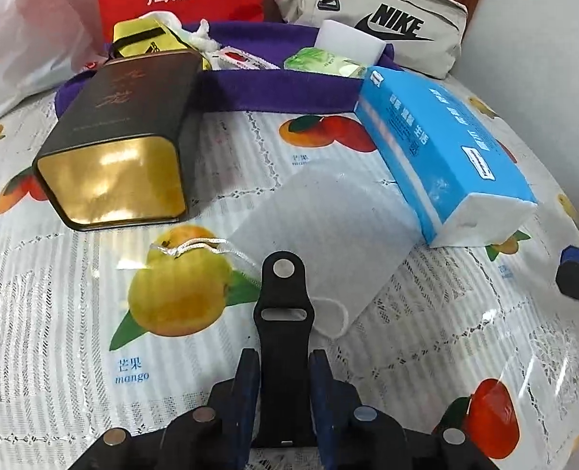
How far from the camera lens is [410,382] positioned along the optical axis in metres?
0.123

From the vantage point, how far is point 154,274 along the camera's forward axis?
0.138m

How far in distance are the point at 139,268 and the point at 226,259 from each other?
47 millimetres

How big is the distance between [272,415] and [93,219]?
14.2 centimetres

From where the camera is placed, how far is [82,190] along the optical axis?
12.4 cm

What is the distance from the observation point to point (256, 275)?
14.6 cm

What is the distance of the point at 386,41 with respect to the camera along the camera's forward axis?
0.374 metres

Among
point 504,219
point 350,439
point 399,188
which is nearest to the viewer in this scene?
point 350,439

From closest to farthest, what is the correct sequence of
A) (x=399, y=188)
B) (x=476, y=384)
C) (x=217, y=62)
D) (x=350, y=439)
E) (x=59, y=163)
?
1. (x=350, y=439)
2. (x=59, y=163)
3. (x=476, y=384)
4. (x=399, y=188)
5. (x=217, y=62)

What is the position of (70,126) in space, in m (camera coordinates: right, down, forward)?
(-0.107, -0.061, 0.111)

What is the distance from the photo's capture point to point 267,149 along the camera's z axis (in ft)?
0.683

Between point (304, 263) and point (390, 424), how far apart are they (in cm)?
9.8

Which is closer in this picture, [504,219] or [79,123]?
[79,123]

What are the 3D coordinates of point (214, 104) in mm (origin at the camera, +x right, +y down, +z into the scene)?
(-60, -111, 224)

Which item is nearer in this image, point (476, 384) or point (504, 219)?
point (476, 384)

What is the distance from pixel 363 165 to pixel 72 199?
0.196 meters

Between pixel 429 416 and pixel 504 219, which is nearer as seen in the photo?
pixel 429 416

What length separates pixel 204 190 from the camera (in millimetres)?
177

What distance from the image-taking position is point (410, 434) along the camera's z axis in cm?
6.4

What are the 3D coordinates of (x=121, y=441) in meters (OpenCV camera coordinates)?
(-0.045, 0.052, 0.054)

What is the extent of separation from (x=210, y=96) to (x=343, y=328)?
0.661ft

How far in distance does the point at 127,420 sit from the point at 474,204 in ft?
0.675

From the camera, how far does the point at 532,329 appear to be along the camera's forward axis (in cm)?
15.4
